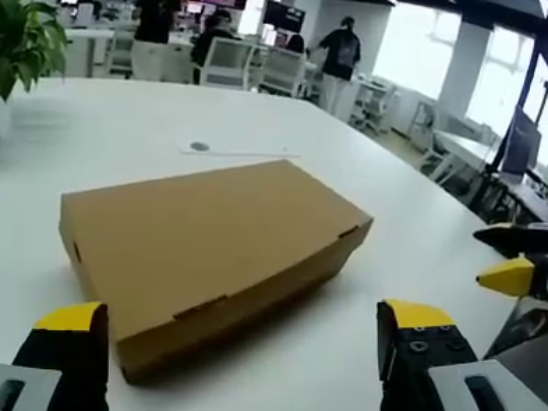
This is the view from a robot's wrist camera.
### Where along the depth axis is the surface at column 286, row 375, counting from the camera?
239 mm

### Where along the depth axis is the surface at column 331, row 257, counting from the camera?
301 mm

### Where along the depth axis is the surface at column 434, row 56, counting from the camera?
4338 mm

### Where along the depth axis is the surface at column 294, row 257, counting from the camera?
246 mm

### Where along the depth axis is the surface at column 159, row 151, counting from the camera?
523 mm

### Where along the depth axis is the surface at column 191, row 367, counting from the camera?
220 mm

